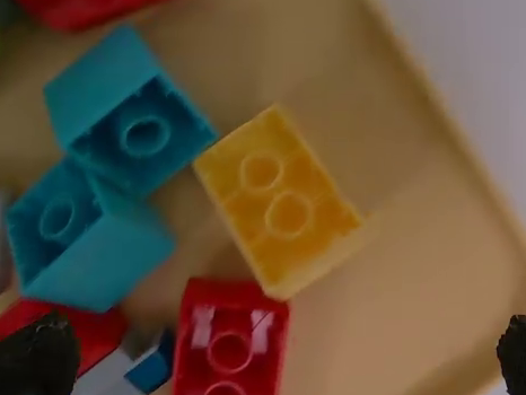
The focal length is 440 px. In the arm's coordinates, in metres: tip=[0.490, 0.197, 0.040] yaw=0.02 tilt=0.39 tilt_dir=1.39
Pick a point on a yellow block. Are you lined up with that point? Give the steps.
Yellow block: at (291, 222)
Going straight down, the gripper lands at: (280, 303)
Offset right in the picture ~ 0.004 m
Offset up in the picture ~ 0.020 m
Picture right, in the arm's axes = (cos(yaw), sin(yaw)) = (cos(0.02), sin(0.02)) = (1.000, 0.020)
Picture up, in the arm's axes = (-sin(yaw), cos(yaw)) = (-0.020, 1.000)
Move = offset right * picture right + offset up * picture up = 0.004 * (1.000, 0.020) + 0.020 * (-0.020, 1.000) = (0.004, 0.020) m
New position = tip + move = (0.490, 0.197) + (0.004, 0.020) = (0.494, 0.217) m
Distance to move = sqrt(0.004**2 + 0.020**2) = 0.02040 m
Lined up (within 0.02 m)? 0.02040 >= 0.02, so no
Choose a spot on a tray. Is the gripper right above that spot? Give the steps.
Tray: at (394, 335)
Going straight down, the gripper lands at: (280, 303)
Offset right in the picture ~ 0.043 m
Offset up in the picture ~ -0.027 m
Picture right, in the arm's axes = (cos(yaw), sin(yaw)) = (cos(0.02), sin(0.02)) = (1.000, 0.020)
Picture up, in the arm's axes = (-sin(yaw), cos(yaw)) = (-0.020, 1.000)
Move = offset right * picture right + offset up * picture up = 0.043 * (1.000, 0.020) + (-0.027) * (-0.020, 1.000) = (0.044, -0.026) m
New position = tip + move = (0.490, 0.197) + (0.044, -0.026) = (0.534, 0.171) m
Distance to move = sqrt(0.044**2 + (-0.026)**2) = 0.051 m
Lined up (within 0.02 m)? 0.051 >= 0.02, so no
